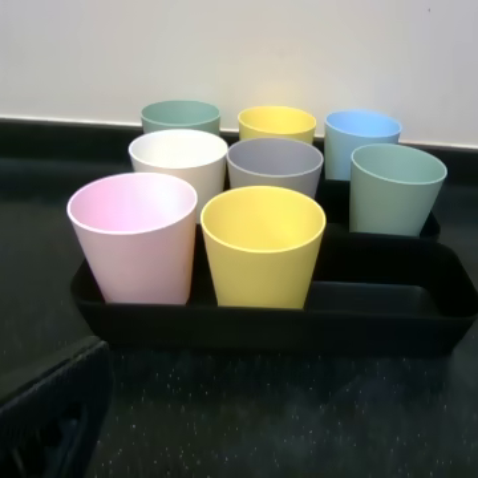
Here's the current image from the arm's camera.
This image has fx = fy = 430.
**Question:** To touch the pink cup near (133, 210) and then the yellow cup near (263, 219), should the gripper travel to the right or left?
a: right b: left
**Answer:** a

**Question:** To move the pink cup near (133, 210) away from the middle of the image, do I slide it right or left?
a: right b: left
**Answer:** b

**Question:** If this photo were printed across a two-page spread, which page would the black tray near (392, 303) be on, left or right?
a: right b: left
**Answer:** a

